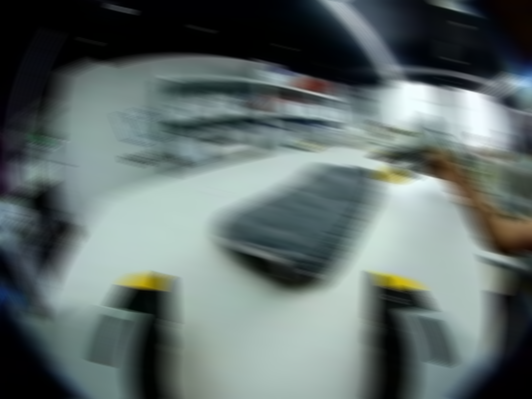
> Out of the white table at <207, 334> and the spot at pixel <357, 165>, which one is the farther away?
The spot at pixel <357, 165> sits farther back.
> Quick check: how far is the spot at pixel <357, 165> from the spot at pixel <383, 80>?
That's roughly 572.7 centimeters.
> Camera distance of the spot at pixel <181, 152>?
Roughly 201.2 centimeters from the viewpoint.
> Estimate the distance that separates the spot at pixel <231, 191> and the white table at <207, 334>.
roughly 38.2 centimeters
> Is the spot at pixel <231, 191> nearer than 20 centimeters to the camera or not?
No
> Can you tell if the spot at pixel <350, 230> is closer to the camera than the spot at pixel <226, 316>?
No
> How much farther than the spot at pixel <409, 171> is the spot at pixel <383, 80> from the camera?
It's 343.8 centimeters farther away.
